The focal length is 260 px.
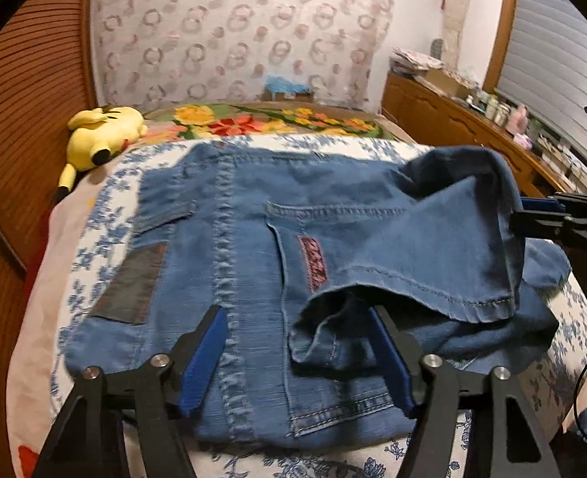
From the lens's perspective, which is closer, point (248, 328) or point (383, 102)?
point (248, 328)

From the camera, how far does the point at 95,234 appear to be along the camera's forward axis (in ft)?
0.59

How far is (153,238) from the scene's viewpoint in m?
0.16

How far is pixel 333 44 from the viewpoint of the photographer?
1.49m

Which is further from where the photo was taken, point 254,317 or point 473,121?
point 473,121

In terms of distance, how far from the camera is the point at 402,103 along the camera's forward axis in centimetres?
170.2

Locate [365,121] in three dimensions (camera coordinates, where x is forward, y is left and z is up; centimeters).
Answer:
(120.7, -37.2, 61.4)

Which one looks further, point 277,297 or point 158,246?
point 158,246

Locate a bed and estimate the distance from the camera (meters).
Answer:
[95, 234], 0.180 meters

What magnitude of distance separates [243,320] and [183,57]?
75.06 inches

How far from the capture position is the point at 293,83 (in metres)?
1.66

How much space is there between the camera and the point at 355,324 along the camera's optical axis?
11.6 cm

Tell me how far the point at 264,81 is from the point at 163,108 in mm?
881

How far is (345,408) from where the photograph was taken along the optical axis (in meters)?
0.10

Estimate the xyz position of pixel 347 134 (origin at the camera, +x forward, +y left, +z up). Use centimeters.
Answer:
(102.3, -23.2, 45.1)

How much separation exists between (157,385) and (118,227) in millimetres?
182

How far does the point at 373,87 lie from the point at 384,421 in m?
2.29

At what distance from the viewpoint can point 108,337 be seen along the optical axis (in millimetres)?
103
